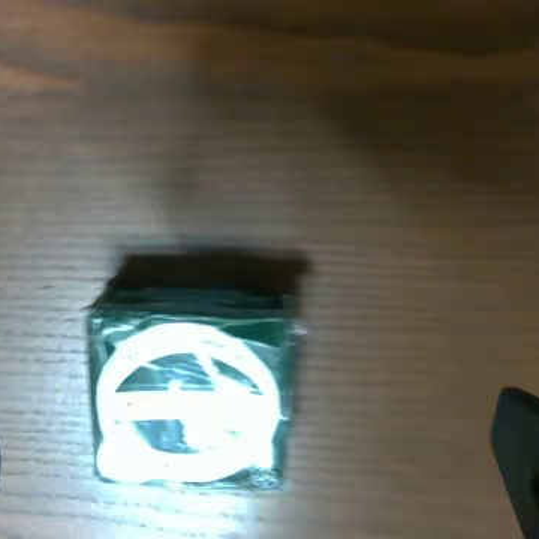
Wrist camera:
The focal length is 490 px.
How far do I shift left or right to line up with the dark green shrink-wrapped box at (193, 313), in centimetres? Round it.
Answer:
1 left
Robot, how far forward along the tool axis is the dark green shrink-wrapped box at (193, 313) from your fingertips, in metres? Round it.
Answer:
0.06
